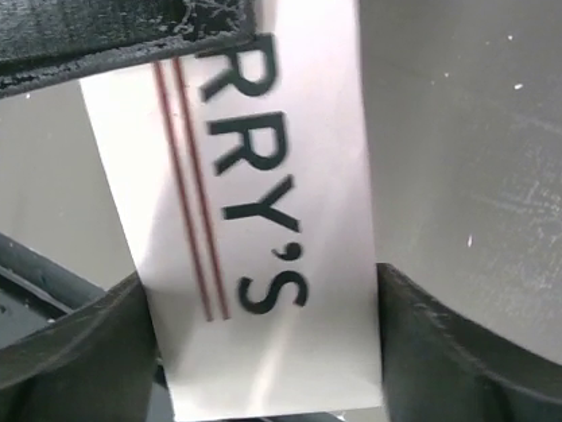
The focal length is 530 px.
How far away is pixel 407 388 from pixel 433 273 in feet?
0.496

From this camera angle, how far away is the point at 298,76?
4.25 inches

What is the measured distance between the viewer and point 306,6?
102 mm

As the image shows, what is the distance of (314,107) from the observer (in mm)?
111

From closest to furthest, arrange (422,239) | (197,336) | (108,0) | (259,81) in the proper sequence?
(108,0) < (259,81) < (197,336) < (422,239)

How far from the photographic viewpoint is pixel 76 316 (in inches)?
4.06

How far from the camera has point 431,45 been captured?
0.756 feet

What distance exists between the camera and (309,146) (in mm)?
114

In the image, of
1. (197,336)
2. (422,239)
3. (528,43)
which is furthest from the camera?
(422,239)

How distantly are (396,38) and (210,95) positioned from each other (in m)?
0.151

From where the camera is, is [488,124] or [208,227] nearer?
[208,227]

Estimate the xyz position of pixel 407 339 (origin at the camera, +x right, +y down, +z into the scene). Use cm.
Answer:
(2.7, 2.7, 11.1)

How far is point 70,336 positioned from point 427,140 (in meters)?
0.189

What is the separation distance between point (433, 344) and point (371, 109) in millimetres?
168

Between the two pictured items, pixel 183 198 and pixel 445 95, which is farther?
pixel 445 95

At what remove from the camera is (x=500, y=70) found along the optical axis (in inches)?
8.82

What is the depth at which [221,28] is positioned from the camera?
0.095 metres

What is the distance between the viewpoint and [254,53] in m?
0.106

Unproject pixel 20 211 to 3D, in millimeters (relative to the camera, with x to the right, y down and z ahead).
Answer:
(-162, 0, 328)

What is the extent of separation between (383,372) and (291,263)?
0.038 meters

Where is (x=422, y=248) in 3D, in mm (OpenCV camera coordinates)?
(68, 18, 254)

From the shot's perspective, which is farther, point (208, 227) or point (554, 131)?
point (554, 131)

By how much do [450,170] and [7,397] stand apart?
21.3cm
